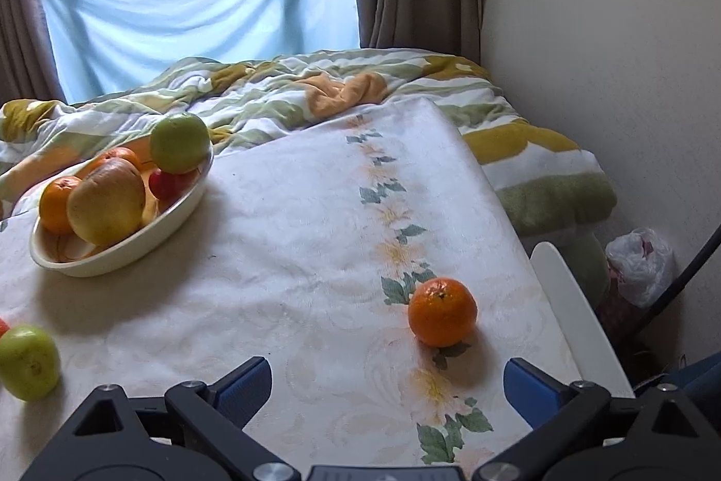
In the photo, does the bowl located at x=137, y=247 lie right or left of the orange located at x=442, y=311?
left
right or left: where does the bowl located at x=137, y=247 have to go to get to the plastic bag located at x=638, y=262?
right
Benchmarked against the plastic bag located at x=638, y=262, is the bowl located at x=137, y=247 farther or closer from the viewer's standpoint?
closer
Is the orange located at x=442, y=311 closer to the camera or farther from it than the plastic bag located at x=638, y=262?
closer
Would the orange located at x=442, y=311 be narrow enough for fingers opened to 5.7 cm? (yes/no)
Yes.
